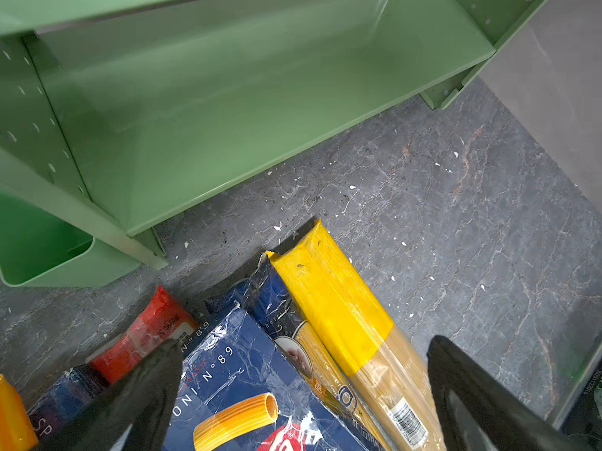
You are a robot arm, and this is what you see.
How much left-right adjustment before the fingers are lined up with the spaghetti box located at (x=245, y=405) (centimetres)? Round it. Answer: Lining my fingers up with the spaghetti box located at (x=245, y=405) takes a sideways move of 5 cm to the left.
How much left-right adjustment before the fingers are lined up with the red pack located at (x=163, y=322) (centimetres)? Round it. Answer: Lining my fingers up with the red pack located at (x=163, y=322) takes a sideways move of 14 cm to the left.
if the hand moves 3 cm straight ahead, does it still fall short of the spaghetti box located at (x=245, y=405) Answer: yes
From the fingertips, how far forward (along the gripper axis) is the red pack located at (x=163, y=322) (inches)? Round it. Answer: The forward distance from the fingertips along the approach axis to the red pack located at (x=163, y=322) is 5 in.
